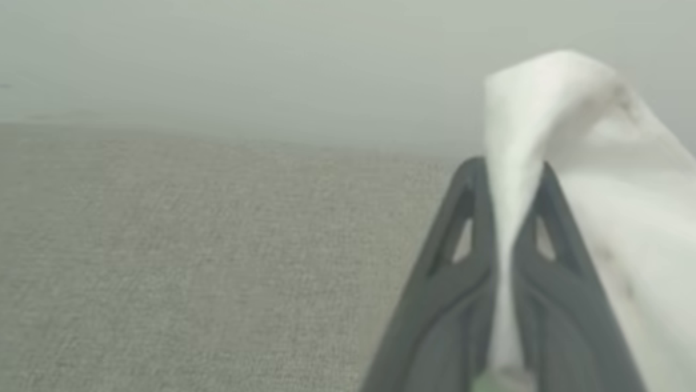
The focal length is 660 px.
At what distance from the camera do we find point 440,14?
0.53 metres

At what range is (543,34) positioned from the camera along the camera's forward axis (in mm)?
529

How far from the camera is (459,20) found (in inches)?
21.06

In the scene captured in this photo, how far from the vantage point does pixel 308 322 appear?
30.7cm

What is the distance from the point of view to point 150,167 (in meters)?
0.42

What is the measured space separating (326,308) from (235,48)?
0.33 m

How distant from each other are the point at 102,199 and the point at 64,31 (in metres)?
0.27

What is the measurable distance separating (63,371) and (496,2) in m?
0.39

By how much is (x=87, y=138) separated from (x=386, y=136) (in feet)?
0.81

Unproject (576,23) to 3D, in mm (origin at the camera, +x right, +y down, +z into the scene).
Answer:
(188, -146, 519)

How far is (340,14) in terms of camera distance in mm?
548

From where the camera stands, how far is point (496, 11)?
0.52m

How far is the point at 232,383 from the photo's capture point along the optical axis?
281mm

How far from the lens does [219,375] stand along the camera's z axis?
0.934ft

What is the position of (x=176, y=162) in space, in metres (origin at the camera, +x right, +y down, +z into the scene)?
(-0.097, -0.022, 0.422)

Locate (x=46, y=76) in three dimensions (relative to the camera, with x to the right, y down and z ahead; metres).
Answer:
(-0.248, -0.104, 0.625)

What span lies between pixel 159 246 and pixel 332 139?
283 mm
